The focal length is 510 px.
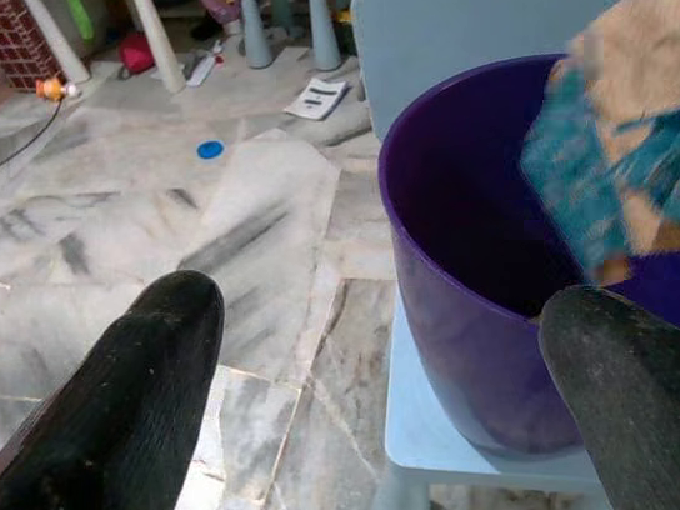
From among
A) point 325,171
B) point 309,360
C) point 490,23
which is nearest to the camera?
point 490,23

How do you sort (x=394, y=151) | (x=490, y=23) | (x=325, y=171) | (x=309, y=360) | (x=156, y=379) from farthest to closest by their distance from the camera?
(x=325, y=171) → (x=309, y=360) → (x=490, y=23) → (x=394, y=151) → (x=156, y=379)

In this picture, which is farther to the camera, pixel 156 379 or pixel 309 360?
pixel 309 360

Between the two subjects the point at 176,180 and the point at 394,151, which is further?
the point at 176,180

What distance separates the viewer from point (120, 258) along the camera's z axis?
1213mm

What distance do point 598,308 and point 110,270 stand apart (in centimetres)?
124.3

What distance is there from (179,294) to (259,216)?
46.25 inches

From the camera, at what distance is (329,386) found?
3.012 ft

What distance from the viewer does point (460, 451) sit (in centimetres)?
52.4

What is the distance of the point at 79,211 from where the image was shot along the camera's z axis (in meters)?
1.348

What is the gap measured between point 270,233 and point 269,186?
16.9 centimetres

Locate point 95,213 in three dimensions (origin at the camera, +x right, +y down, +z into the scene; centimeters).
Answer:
(-64.5, -11.1, 133.5)

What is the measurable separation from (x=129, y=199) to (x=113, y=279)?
0.923 ft

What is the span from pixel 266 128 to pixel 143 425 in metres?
1.494

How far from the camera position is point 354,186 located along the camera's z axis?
4.173 ft

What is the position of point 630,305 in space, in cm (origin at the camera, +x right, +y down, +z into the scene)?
(5.5, 1.0, 9.5)

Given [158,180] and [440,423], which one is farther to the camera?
[158,180]

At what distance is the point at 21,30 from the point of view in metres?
1.654

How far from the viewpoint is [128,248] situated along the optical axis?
123.2 centimetres

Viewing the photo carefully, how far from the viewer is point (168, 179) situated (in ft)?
4.571

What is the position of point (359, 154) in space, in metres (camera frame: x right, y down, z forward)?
(0.051, -0.272, 1.356)

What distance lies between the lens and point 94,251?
1238 millimetres

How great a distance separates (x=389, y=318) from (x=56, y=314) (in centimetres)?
73.3
